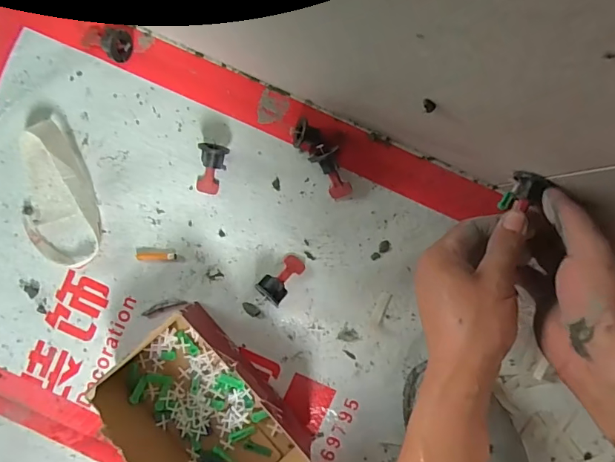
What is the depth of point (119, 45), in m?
0.439
